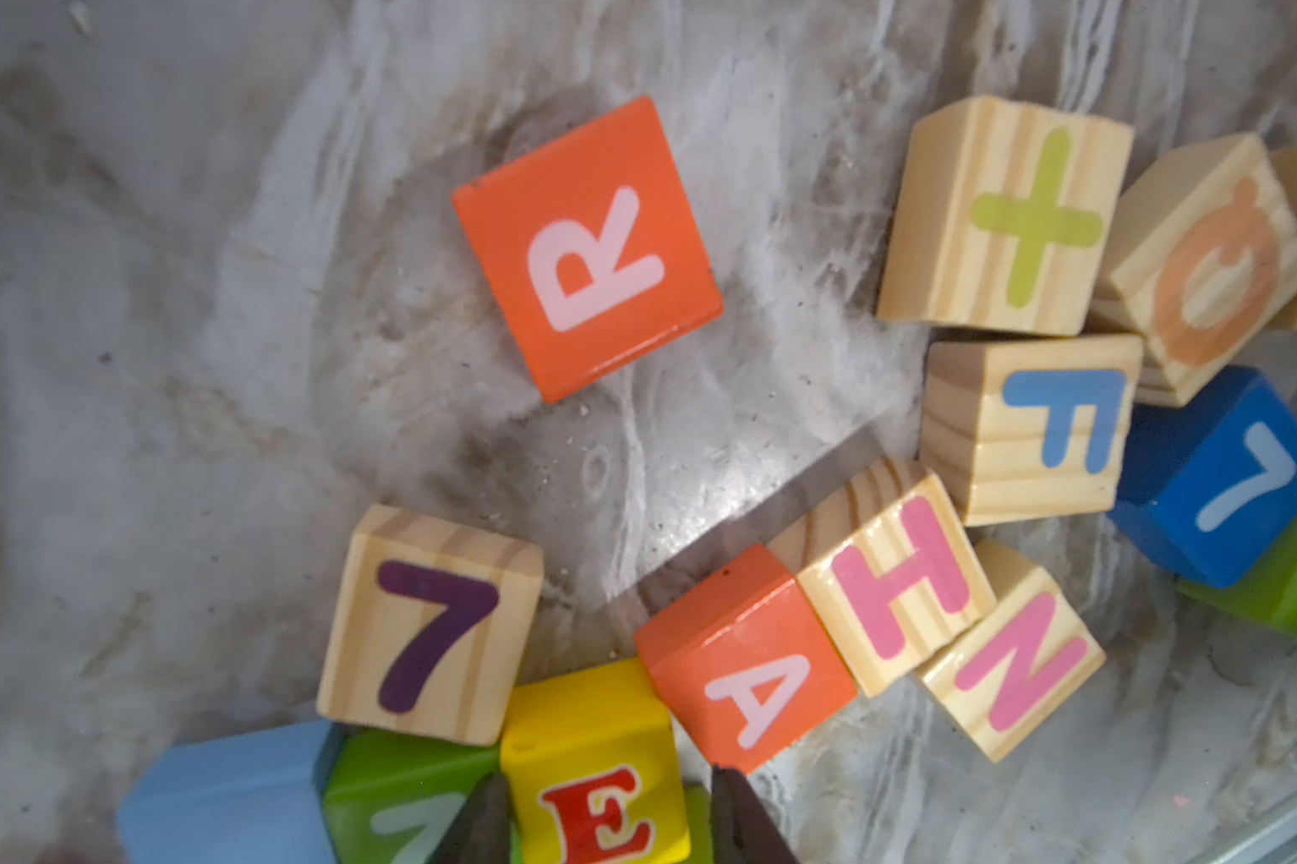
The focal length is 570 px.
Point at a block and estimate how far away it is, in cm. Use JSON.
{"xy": [747, 662], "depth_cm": 9.9}
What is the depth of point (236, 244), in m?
0.085
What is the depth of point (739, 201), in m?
0.095
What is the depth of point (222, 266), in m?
0.085
